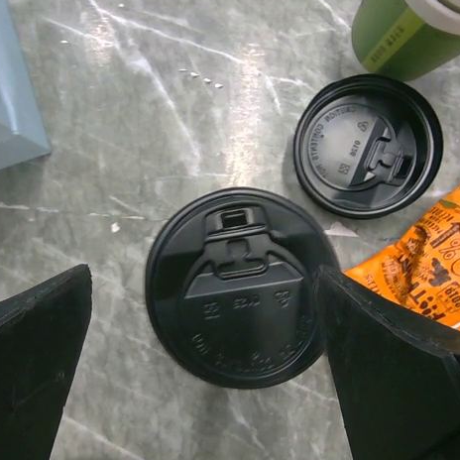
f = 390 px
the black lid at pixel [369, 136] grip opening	9.2 cm
